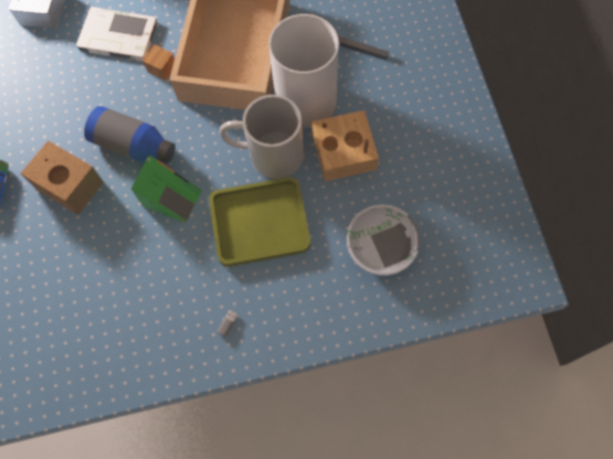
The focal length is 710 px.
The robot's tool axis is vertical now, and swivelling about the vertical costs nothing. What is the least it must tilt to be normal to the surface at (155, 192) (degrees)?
44
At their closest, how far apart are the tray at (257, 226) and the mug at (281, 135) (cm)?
0.7
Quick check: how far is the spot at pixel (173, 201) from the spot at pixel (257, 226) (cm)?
11.9
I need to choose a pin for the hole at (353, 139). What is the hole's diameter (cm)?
2.6
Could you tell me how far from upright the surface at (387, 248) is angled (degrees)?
90
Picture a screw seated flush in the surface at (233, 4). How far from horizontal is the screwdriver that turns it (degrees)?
89
